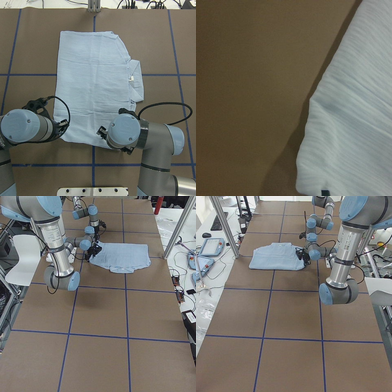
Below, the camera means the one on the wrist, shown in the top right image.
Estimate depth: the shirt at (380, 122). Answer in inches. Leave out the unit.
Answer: 7.5
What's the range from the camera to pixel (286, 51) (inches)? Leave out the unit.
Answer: 7.5
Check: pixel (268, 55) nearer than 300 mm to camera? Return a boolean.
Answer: true
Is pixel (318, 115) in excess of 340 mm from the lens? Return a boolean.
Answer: false
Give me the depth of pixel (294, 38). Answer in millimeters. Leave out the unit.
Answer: 192
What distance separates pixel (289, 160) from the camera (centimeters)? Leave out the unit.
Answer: 18.4
